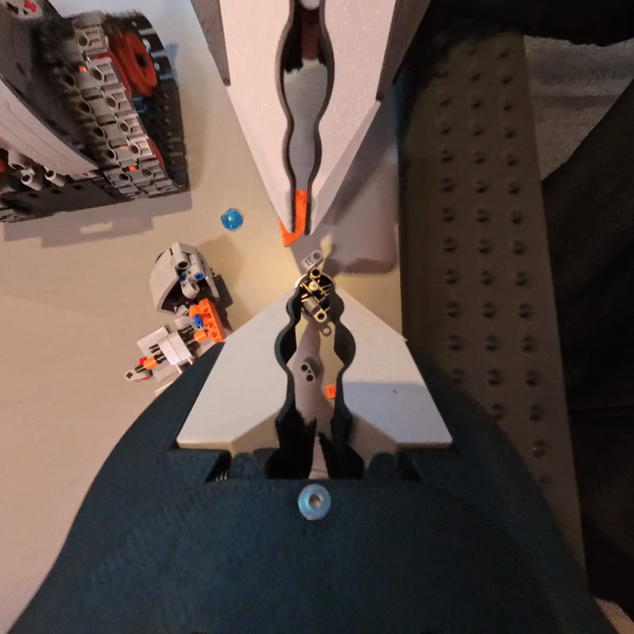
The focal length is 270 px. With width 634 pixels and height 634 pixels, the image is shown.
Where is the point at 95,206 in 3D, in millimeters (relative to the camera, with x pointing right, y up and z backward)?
(-180, 90, -216)

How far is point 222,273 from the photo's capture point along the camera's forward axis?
0.677 feet

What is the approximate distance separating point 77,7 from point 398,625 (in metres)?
0.441

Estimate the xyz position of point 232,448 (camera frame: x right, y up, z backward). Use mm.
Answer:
(-20, -31, -62)

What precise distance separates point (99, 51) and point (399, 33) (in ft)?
0.525

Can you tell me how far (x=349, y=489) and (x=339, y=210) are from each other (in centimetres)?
19.6

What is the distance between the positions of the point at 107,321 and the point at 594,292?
33.6 centimetres

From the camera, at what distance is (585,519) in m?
0.175

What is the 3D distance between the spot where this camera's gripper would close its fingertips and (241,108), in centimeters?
8.8

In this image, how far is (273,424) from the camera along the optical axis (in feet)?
0.223

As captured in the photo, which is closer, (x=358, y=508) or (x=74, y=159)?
(x=358, y=508)

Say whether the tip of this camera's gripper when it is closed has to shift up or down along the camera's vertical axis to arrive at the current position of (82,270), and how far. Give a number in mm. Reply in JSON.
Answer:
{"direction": "up", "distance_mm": 21}

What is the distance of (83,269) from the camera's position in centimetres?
21.0

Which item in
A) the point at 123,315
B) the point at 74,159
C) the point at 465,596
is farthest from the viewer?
the point at 123,315

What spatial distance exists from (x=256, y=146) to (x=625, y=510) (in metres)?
0.278

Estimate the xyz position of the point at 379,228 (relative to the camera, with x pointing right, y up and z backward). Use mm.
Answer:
(48, 68, -206)

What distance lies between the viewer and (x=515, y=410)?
0.546 feet

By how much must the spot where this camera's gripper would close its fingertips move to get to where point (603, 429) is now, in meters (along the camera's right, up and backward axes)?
(0.166, -0.081, -0.003)

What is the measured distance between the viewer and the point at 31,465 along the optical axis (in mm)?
193

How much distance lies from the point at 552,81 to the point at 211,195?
153.6cm

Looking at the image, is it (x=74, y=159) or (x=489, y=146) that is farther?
(x=489, y=146)

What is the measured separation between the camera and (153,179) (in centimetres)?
18.3

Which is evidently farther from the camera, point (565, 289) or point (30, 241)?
point (30, 241)

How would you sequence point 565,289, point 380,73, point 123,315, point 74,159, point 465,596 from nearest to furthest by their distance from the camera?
point 465,596
point 380,73
point 74,159
point 565,289
point 123,315

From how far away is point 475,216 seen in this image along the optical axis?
0.182 meters

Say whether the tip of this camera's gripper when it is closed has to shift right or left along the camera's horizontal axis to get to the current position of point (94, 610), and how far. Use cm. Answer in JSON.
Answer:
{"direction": "left", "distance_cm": 3.2}

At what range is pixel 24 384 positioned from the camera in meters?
0.201
